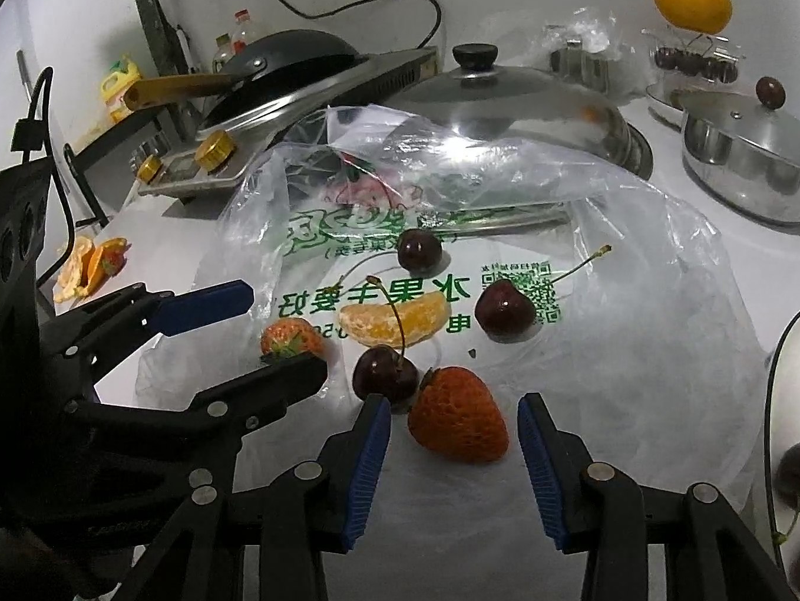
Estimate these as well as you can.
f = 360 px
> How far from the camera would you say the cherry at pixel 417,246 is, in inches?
Approximately 8.1in.
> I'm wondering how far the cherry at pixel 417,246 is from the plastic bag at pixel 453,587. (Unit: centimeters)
The distance is about 17.1cm.
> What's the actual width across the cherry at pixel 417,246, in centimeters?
I'd say 2.6cm.
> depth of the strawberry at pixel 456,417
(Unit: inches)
Roughly 4.9in from the viewpoint.
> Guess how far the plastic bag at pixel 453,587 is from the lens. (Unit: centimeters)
I'd estimate 10.1cm.
